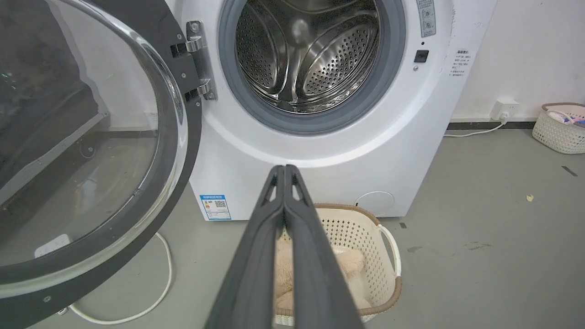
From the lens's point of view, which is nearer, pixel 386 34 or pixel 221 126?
pixel 386 34

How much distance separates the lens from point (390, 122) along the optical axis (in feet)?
1.591

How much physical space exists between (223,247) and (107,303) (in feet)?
0.980

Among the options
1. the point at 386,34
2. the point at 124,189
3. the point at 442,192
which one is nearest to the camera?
the point at 124,189

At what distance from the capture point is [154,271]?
584 millimetres

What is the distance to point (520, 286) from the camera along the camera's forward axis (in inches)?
20.49

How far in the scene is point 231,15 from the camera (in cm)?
36.7

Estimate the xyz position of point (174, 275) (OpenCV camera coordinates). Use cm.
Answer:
(-30.2, 30.3, 57.3)

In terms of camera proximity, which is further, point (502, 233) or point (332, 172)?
point (502, 233)

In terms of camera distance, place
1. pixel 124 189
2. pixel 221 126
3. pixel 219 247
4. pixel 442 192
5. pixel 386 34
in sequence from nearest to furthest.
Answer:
pixel 124 189
pixel 386 34
pixel 221 126
pixel 219 247
pixel 442 192

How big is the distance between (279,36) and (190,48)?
1.365 feet

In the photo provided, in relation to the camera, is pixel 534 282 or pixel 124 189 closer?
pixel 124 189

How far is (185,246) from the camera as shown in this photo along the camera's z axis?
2.096ft

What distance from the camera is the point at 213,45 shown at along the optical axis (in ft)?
1.297

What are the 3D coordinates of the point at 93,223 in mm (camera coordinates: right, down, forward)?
(-270, 88, 294)

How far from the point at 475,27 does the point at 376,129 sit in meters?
0.241

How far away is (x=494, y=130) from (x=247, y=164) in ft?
4.109

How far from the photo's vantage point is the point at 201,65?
408mm

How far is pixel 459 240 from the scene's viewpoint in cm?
63.2

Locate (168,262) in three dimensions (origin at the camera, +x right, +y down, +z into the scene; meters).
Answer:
(-0.333, 0.283, 0.601)

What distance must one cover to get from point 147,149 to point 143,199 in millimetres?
75

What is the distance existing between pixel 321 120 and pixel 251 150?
0.572ft

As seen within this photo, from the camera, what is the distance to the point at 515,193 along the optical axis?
2.482 ft
